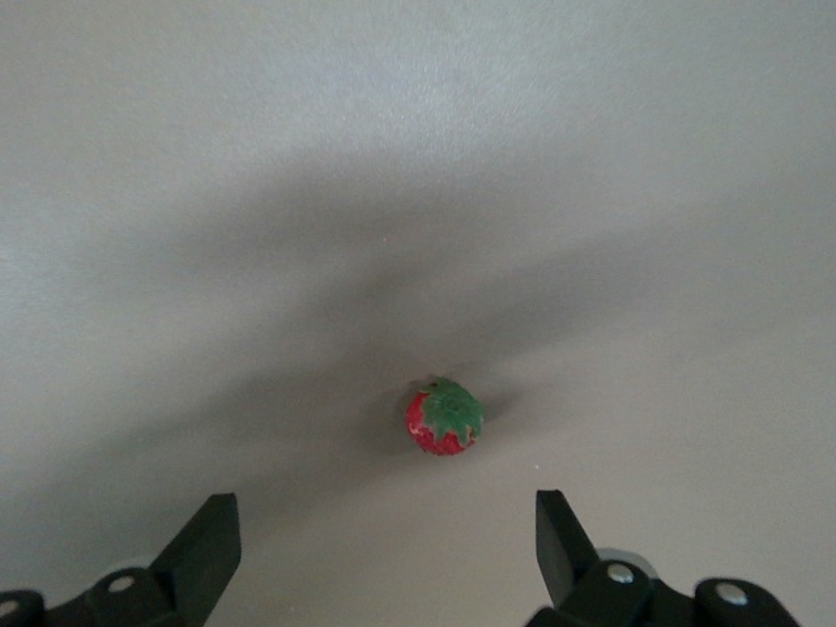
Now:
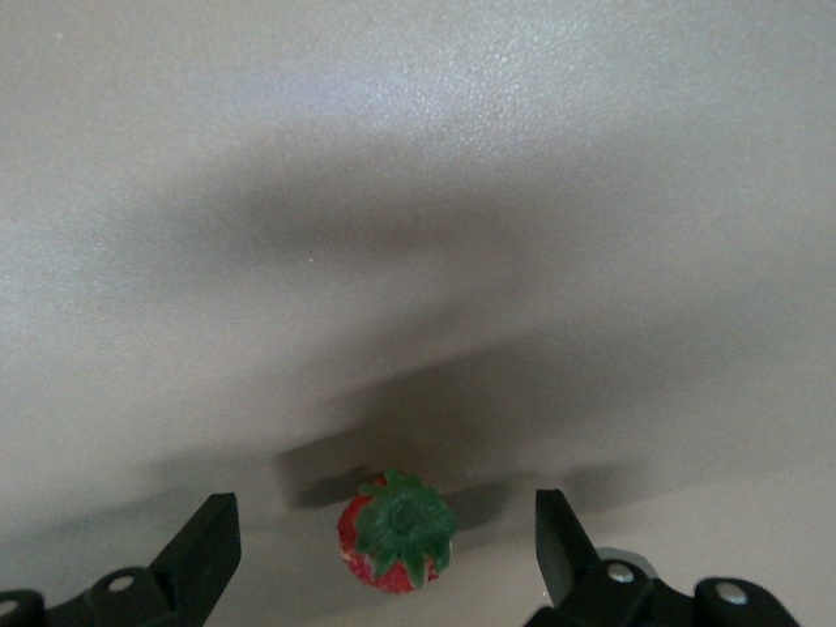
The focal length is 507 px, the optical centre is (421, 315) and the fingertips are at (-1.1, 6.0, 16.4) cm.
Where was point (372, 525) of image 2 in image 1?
[432, 409]
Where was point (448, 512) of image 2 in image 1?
[477, 401]
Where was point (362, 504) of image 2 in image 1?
[423, 397]
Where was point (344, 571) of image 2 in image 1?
[407, 442]
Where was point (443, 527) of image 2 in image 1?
[476, 409]
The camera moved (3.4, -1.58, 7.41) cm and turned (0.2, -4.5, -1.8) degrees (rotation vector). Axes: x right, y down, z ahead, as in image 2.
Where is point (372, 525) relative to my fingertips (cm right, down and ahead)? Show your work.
Same point in image 1: (432, 409)
Lens distortion: small
With the camera's turn undone = (432, 409) rotated by (-0.2, 4.5, 1.8) degrees = (469, 412)
Shift in y = 412 − 525 = -113 px
Pixels from centre = 412 − 315 = 97 px
Depth = (focal length × move down − pixels from centre × move ahead) / shift = (507 × (-1.58) − 97 × 7.41) / (-113) = (-801.06 − 718.77) / (-113) = -1519.83 / (-113) = 13.4 cm
Right of the camera = (x − centre x) × depth / focal length = (372 − 421) × 13.4 / 507 = -1.3 cm
Down from the camera = (y − centre y) × depth / focal length = (525 − 315) × 13.4 / 507 = 5.6 cm
Offset = (right, down, depth) − fingertips = (-1.3, 5.6, 13.4) − (-1.1, 6.0, 16.4) = (-0.2, -0.4, -3.0) cm
Between the fingers? maybe
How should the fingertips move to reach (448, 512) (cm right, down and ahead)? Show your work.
Same point in image 1: (477, 401)
Lens distortion: small
With the camera's turn undone = (477, 401) rotated by (-0.2, 4.5, 1.8) degrees = (515, 406)
Shift in y = 406 − 512 = -106 px
Pixels from centre = 406 − 315 = 91 px
Depth = (focal length × move down − pixels from centre × move ahead) / shift = (507 × (-1.58) − 91 × 7.41) / (-106) = (-801.06 − 674.31) / (-106) = -1475.37 / (-106) = 13.9 cm
Right of the camera = (x − centre x) × depth / focal length = (448 − 421) × 13.9 / 507 = 0.7 cm
Down from the camera = (y − centre y) × depth / focal length = (512 − 315) × 13.9 / 507 = 5.4 cm
Offset = (right, down, depth) − fingertips = (0.7, 5.4, 13.9) − (-1.1, 6.0, 16.4) = (1.8, -0.6, -2.5) cm
Between the fingers? yes
